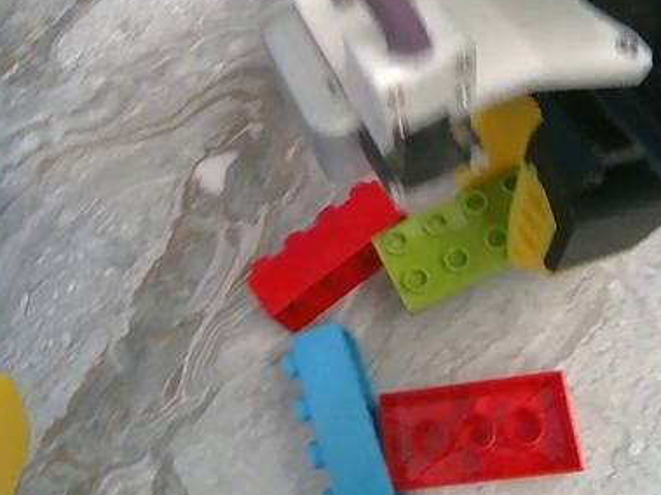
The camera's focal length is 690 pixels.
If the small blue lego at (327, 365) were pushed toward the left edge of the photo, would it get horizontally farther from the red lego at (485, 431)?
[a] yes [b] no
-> [a]
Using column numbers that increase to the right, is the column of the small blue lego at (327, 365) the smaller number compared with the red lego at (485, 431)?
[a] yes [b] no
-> [a]
